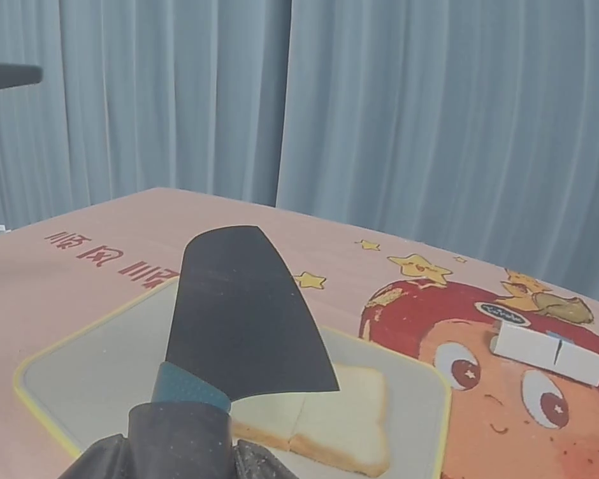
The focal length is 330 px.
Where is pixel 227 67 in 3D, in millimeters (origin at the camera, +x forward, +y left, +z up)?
(1043, 210, 583)

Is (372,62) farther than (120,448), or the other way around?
(372,62)

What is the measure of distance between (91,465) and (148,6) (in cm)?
150.4

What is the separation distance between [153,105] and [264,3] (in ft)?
2.007

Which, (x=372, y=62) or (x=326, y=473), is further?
(x=372, y=62)

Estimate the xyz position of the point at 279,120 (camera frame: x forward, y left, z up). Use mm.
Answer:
(1078, 52, 389)

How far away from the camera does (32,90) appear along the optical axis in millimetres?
1411

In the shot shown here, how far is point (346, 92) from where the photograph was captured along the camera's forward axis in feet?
3.175

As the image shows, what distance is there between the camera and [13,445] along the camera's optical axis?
109 millimetres

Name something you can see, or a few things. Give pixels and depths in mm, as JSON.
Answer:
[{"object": "bread", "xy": [324, 423], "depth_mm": 173}]

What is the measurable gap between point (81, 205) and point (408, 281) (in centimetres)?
174.1

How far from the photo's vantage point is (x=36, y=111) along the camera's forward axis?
144.7 cm

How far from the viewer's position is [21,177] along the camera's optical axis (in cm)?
167.1

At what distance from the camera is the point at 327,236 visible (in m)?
0.499

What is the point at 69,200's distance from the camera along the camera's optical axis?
5.143 ft

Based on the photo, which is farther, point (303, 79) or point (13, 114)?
point (13, 114)

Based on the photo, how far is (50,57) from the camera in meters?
1.291

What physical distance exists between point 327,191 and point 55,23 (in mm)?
1586
